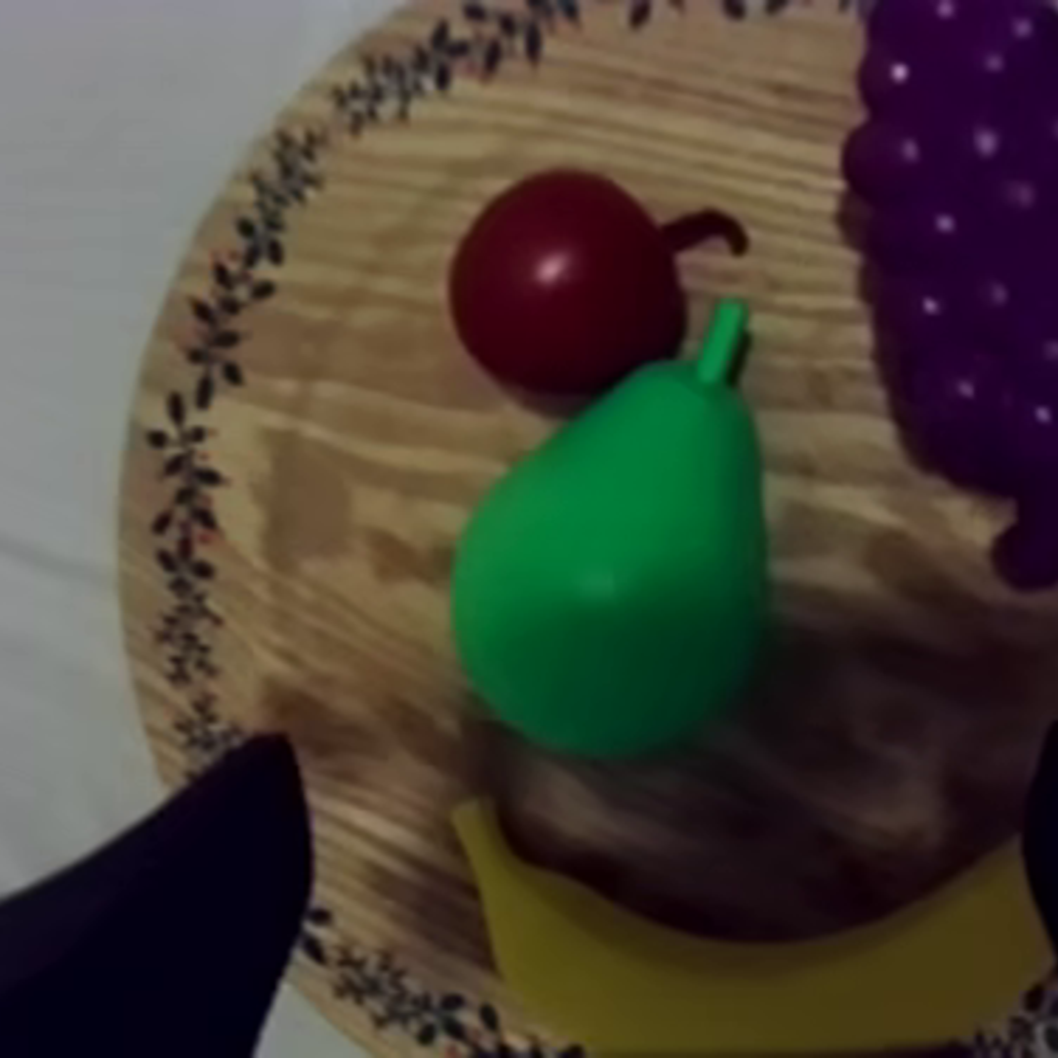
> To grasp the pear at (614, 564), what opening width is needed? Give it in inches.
2.4 inches
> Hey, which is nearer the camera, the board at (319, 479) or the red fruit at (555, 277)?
the red fruit
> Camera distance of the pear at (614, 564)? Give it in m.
0.204 meters
